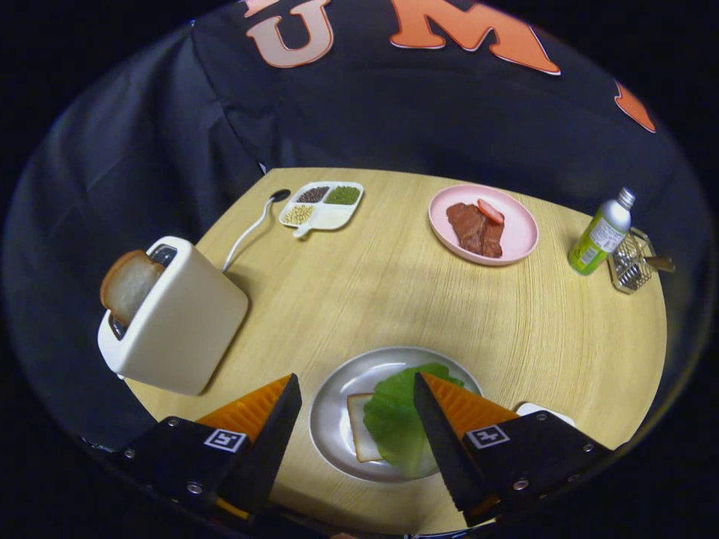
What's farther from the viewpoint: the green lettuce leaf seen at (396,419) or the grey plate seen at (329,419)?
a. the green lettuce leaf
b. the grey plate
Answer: b. the grey plate
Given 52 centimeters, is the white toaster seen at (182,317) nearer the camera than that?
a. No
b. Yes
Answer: b. Yes
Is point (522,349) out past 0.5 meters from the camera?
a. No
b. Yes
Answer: a. No
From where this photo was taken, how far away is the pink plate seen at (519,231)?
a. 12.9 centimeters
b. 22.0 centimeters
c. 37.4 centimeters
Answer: c. 37.4 centimeters
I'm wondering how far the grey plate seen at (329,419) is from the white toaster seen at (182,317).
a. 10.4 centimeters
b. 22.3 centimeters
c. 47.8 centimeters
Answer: b. 22.3 centimeters
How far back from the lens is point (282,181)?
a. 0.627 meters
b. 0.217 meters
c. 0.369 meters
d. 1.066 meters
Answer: a. 0.627 meters
